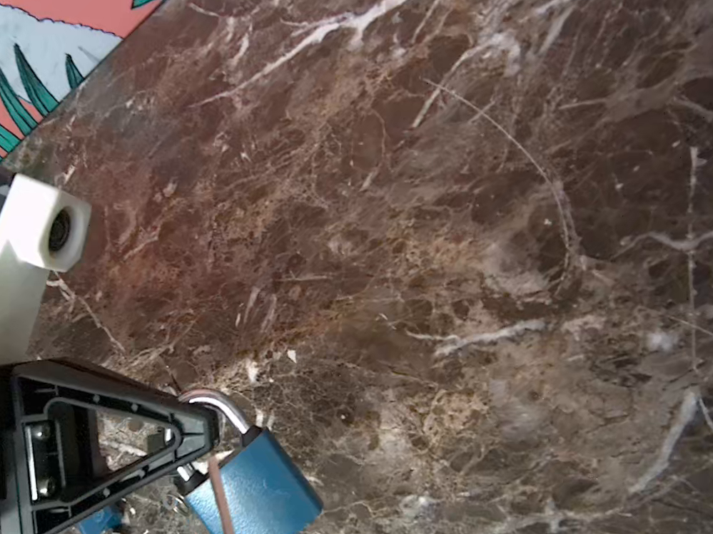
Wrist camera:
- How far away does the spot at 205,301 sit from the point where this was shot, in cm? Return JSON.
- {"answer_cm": 32.3}
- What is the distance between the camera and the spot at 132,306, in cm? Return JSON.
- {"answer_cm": 35.7}
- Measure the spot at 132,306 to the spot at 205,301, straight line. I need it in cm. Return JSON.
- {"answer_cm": 8.1}
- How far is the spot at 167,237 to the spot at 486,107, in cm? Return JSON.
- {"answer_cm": 22.9}
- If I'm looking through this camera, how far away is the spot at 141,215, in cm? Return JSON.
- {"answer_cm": 37.9}
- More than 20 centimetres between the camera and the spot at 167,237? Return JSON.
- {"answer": true}
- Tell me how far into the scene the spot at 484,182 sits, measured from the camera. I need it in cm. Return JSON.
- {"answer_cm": 26.2}
